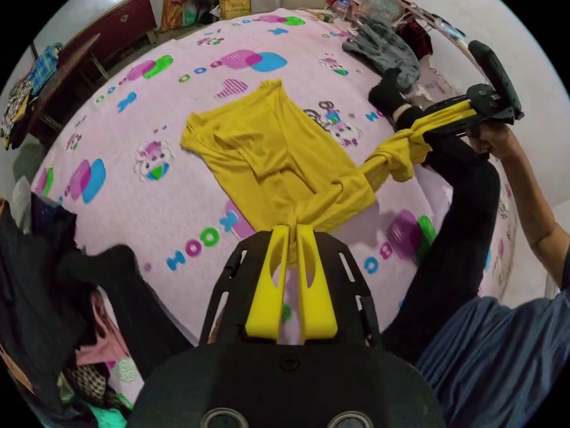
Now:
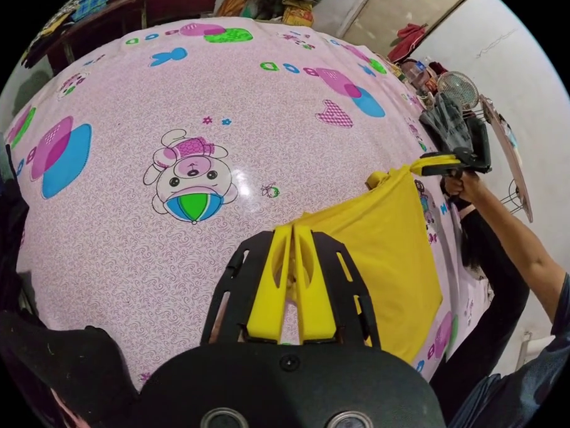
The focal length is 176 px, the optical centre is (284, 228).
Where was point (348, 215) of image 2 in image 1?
[237, 146]
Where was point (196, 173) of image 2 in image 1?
[156, 158]
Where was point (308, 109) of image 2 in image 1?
[211, 95]
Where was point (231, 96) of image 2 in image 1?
[165, 111]
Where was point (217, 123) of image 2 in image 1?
[160, 130]
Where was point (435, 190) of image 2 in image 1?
[355, 104]
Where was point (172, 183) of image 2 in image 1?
[146, 166]
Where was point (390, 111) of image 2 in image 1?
[298, 57]
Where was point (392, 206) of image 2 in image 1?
[279, 129]
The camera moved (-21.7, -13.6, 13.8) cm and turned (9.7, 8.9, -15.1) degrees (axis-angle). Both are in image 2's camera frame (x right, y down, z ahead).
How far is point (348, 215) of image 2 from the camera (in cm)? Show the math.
Same point in image 1: (237, 146)
Lens distortion: too large to triangulate
Estimated depth ≈ 24.8 cm
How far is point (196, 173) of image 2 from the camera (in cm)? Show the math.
Same point in image 1: (156, 158)
Lens distortion: too large to triangulate
Estimated depth ≈ 19.7 cm
